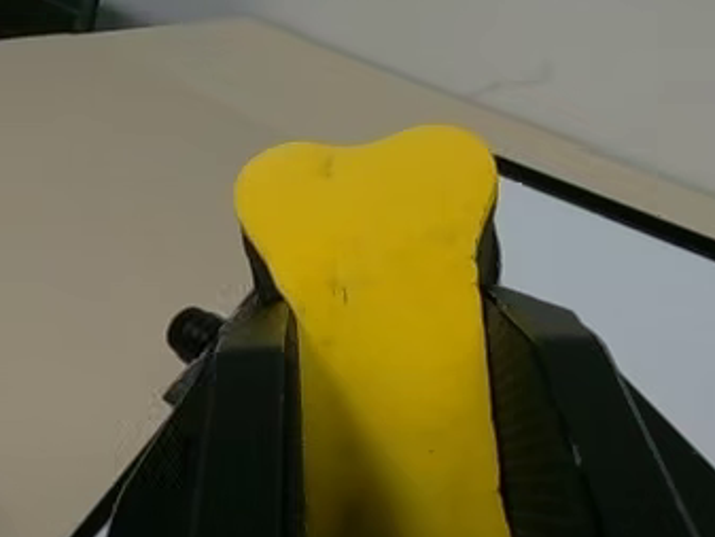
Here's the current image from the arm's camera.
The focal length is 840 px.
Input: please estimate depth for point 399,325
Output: It's 92mm away.
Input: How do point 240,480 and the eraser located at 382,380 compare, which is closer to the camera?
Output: Point 240,480, it seems.
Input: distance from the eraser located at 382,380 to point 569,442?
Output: 26mm or so.
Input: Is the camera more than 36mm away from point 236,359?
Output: Yes.
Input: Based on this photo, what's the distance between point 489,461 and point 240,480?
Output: Around 31mm.
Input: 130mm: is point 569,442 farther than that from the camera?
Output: No.
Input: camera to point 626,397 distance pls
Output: The camera is 72mm from point 626,397.
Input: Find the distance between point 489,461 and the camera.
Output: About 86mm.
